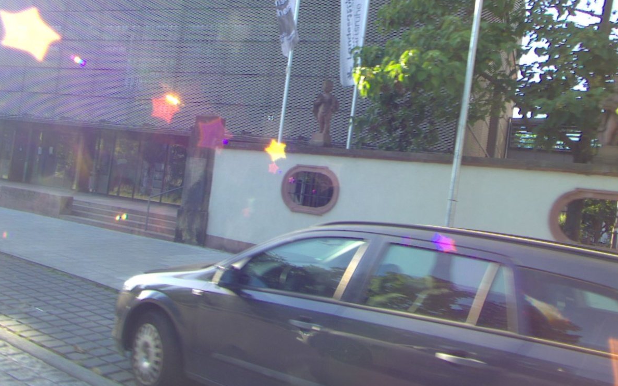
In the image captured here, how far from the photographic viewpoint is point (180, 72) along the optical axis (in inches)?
759

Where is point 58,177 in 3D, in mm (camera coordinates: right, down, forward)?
(-11774, -693, 24958)

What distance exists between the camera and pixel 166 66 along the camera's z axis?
1968 centimetres

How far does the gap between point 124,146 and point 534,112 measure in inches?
795

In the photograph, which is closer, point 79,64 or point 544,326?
point 544,326

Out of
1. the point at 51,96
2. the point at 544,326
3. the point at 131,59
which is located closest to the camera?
the point at 544,326

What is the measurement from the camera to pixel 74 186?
881 inches

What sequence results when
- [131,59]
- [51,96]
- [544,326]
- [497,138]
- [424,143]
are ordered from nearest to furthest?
1. [544,326]
2. [424,143]
3. [131,59]
4. [51,96]
5. [497,138]

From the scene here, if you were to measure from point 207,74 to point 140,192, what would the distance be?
548 cm

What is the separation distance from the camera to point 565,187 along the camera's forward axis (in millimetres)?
7953

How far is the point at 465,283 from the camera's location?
2.76m

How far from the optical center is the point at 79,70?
21.5 metres

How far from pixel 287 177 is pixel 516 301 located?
8.73 meters

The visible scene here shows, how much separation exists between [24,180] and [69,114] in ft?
13.9

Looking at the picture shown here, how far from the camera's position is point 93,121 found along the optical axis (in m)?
20.9

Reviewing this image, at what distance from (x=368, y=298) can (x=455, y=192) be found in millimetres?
6093

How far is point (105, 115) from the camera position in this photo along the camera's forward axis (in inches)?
817

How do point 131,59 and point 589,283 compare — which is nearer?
point 589,283

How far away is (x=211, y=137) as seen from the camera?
40.9 ft

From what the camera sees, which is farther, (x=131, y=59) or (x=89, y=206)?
(x=131, y=59)

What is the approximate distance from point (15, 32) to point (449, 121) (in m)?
20.0

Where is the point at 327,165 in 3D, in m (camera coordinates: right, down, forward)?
(0.40, -0.54, 10.60)

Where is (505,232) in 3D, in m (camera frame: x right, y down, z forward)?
(3.30, 0.63, 8.43)
